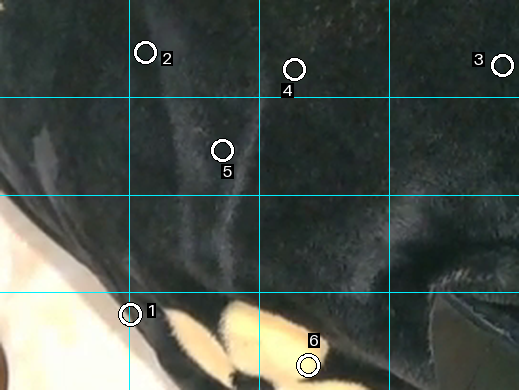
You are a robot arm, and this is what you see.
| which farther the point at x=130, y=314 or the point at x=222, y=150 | The point at x=130, y=314 |
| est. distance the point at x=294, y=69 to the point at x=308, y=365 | 10.9 cm |
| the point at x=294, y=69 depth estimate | 22.6 cm |
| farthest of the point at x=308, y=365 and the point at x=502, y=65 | The point at x=308, y=365 |
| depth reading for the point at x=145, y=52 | 25.6 cm |
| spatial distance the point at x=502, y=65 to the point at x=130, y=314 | 22.6 cm |
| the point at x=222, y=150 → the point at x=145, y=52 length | 4.7 cm |
